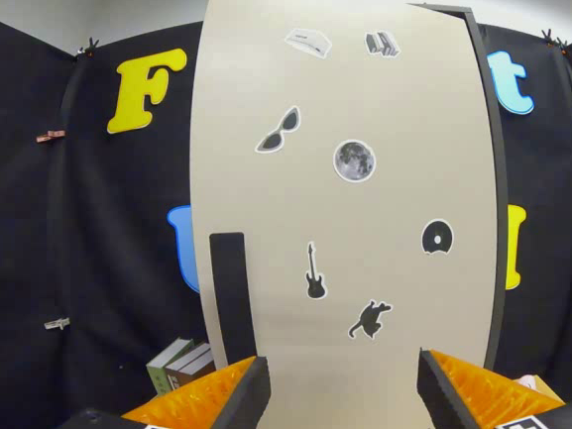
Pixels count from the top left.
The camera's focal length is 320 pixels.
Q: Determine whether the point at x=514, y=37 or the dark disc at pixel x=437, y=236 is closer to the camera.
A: Going with the dark disc at pixel x=437, y=236.
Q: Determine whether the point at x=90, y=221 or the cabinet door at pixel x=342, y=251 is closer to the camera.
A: Going with the cabinet door at pixel x=342, y=251.
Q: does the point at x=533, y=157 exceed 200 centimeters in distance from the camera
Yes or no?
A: no
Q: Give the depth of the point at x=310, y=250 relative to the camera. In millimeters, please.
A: Roughly 315 millimeters.
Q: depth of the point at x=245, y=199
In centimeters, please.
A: It's roughly 30.4 centimeters from the lens.
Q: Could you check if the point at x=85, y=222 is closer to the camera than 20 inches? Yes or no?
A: no
